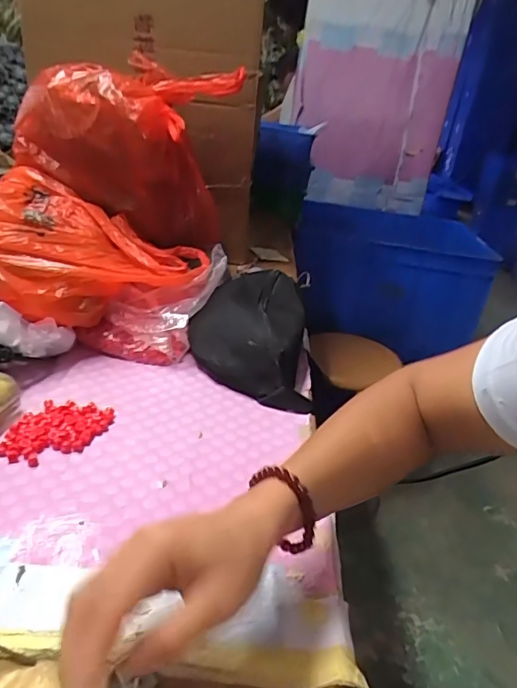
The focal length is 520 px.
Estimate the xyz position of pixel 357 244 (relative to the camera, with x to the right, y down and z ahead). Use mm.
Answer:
(306, -306, 1597)

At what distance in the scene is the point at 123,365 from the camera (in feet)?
2.057

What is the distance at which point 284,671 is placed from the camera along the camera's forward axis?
1.031 feet

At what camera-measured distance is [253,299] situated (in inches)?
28.33

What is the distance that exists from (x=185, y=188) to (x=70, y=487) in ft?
1.852

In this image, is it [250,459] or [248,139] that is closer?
[250,459]

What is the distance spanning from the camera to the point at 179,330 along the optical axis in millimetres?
638

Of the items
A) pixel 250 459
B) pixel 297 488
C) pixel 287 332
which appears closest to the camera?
pixel 297 488

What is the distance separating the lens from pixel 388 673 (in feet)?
3.568

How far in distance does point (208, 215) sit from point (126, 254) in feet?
0.893

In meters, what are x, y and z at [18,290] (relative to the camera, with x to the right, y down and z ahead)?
(-0.266, -0.060, 0.574)

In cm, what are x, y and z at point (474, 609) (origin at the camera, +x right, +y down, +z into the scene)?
(55.3, 68.2, 132.8)

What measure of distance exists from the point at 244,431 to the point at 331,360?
1.026m

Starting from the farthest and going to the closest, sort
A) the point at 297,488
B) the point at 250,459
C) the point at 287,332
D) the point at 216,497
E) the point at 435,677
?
the point at 435,677, the point at 287,332, the point at 250,459, the point at 216,497, the point at 297,488

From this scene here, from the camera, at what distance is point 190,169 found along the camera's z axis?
0.847 meters

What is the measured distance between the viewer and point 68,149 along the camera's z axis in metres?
0.784

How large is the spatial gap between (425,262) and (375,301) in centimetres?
20.7

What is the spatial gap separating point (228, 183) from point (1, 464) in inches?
26.08

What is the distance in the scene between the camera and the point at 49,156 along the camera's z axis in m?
0.805

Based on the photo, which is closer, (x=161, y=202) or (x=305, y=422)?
(x=305, y=422)

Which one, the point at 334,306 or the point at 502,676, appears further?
the point at 334,306

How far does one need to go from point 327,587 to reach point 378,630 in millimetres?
989

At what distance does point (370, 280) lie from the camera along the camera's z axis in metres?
1.628
